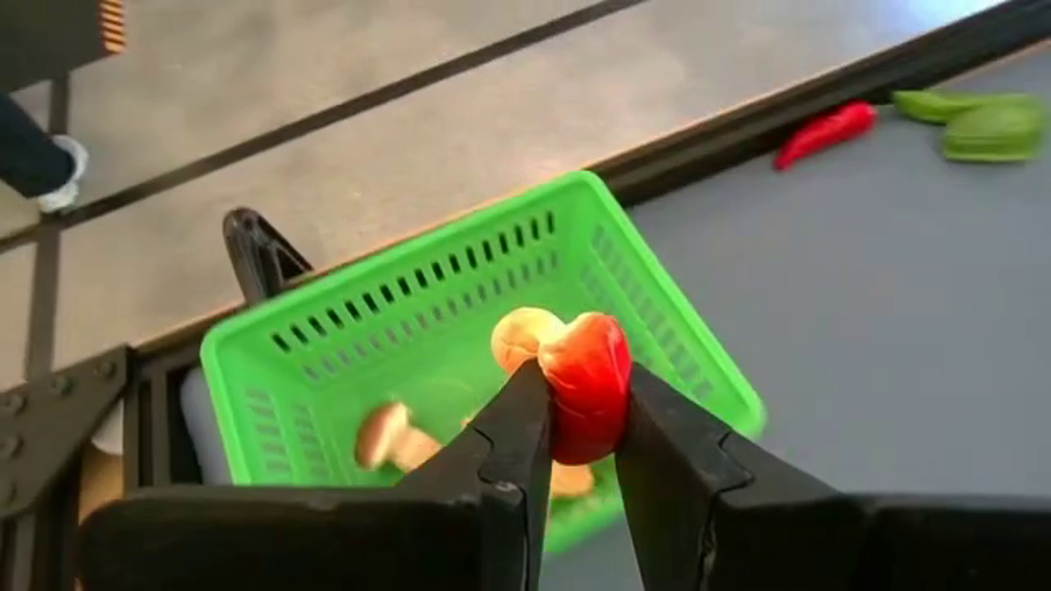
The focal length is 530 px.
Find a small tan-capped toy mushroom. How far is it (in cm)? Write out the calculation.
Pixel: (391, 442)
Edges: (363, 467), (411, 426)
Size in pixels = √((411 - 363)² + (467 - 426)²) = 63 px
True size ≈ 2.2 cm
Distance = focal length · true size / size in pixels = 530 · 2.2 / 63 = 18.5 cm
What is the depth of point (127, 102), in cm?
168.7
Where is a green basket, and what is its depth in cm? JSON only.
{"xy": [370, 337], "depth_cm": 21.5}
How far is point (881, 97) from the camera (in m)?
0.268
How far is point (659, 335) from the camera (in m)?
0.193
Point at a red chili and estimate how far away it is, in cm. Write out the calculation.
Pixel: (841, 125)
Edges: (778, 155), (874, 109)
Size in pixels = √((874 - 778)² + (155 - 109)²) = 106 px
True size ≈ 5.0 cm
Distance = focal length · true size / size in pixels = 530 · 5.0 / 106 = 25.0 cm
